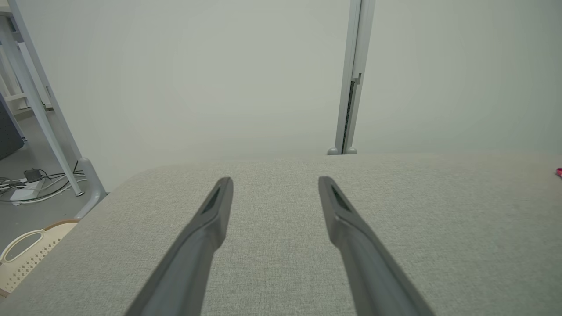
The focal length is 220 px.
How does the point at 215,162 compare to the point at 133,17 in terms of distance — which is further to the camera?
the point at 133,17

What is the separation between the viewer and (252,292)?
0.702 feet

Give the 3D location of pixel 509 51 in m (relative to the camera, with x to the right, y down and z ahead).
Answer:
(0.754, -0.385, 0.669)

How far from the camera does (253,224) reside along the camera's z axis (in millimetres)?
292

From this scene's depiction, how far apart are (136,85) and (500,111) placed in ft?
4.250

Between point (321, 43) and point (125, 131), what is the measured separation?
2.428 ft

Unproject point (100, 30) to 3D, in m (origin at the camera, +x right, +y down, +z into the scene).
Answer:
(-0.535, -0.406, 0.612)

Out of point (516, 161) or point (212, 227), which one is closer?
point (212, 227)

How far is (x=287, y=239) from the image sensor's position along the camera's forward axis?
0.267 metres

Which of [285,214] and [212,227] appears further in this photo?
[285,214]

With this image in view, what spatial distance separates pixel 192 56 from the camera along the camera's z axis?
662mm

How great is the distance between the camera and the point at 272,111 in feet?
2.485

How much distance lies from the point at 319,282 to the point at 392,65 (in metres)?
0.725

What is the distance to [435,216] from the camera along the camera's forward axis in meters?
0.291

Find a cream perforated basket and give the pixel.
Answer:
(26,254)

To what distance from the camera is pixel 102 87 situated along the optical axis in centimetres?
69.3

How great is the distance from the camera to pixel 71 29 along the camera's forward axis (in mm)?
603

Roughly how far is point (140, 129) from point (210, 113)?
0.268 metres
